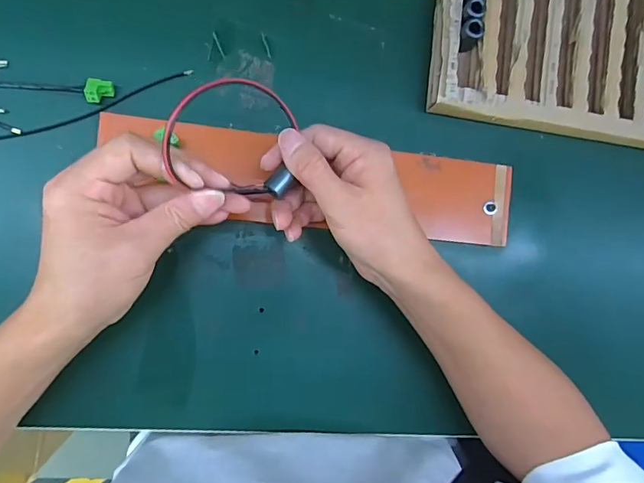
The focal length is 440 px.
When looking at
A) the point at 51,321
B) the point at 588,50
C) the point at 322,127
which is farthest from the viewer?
the point at 588,50

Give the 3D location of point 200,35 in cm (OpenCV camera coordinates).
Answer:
(-10.0, -16.8, 36.3)

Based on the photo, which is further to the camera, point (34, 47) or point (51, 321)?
point (34, 47)

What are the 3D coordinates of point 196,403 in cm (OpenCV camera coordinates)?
(-10.0, 12.8, 35.1)

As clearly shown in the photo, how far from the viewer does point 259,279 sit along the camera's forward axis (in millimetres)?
369

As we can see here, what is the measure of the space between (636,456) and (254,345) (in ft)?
2.961

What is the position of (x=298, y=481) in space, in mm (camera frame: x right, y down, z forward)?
(-16, 156, 287)

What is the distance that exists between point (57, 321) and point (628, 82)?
497 millimetres

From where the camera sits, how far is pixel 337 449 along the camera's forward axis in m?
0.335

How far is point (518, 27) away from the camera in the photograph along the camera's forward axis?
1.272 feet

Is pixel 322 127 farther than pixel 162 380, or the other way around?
pixel 162 380

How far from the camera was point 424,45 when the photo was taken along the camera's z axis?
397 mm

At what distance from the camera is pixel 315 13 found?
14.90 inches

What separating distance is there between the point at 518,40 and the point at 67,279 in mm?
394

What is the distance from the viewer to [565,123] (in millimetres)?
401

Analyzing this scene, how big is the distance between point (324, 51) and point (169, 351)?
28.0 centimetres

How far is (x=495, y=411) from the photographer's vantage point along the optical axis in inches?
13.34

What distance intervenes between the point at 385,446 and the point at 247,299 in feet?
0.529

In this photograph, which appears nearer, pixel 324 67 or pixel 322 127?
pixel 322 127

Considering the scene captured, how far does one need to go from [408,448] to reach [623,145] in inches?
13.34

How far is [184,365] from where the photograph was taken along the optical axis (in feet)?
1.161

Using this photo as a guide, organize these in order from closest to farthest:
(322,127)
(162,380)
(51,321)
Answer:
(51,321) → (322,127) → (162,380)

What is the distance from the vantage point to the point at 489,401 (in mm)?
339
